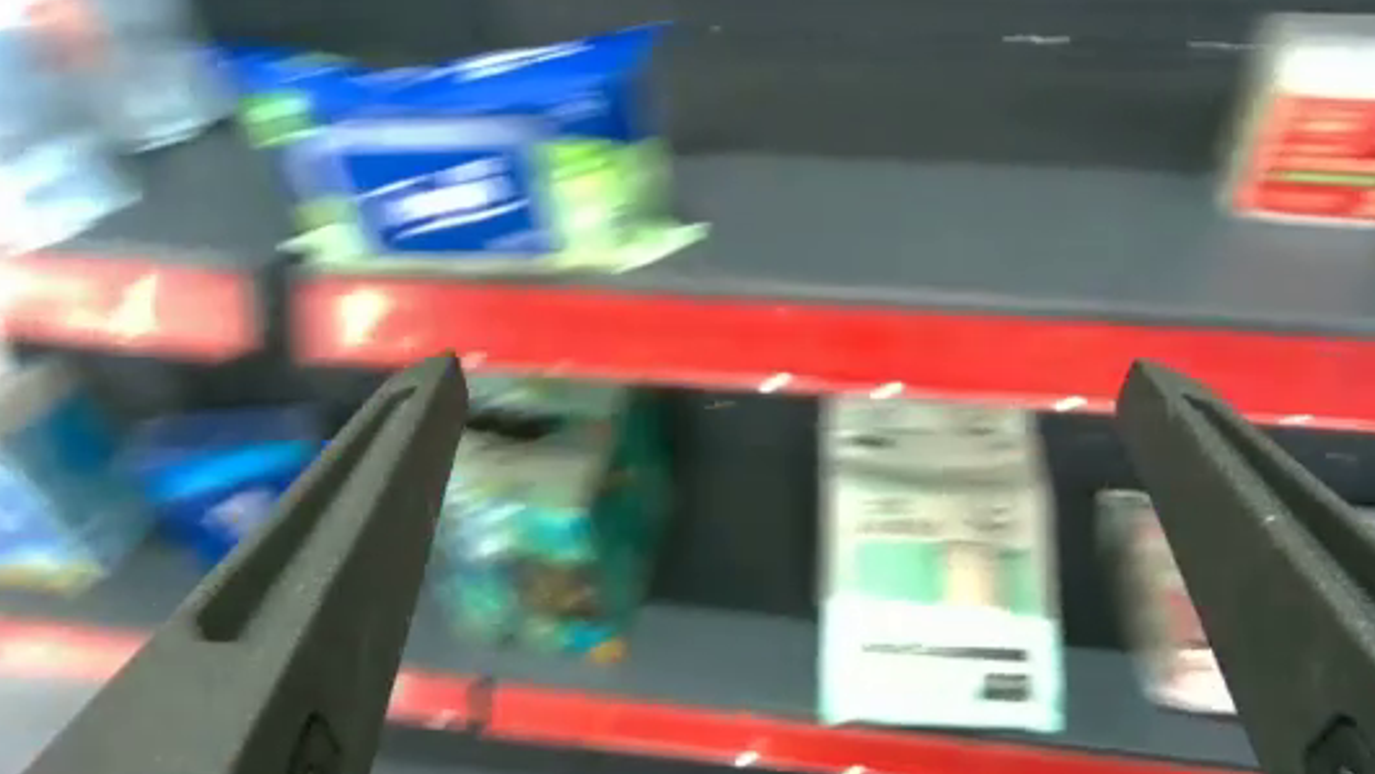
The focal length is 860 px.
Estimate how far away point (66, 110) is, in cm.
44.6
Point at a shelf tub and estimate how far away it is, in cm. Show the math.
Location: (1350, 120)
Edge pixels: (1369, 14), (1369, 226)
Size in pixels = 226 − 14 = 212 px
Actual size ≈ 9.6 cm
Distance = focal length × actual size / size in pixels = 860 × 9.6 / 212 = 38.9 cm
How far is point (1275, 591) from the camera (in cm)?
9.4
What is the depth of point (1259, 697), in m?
0.10
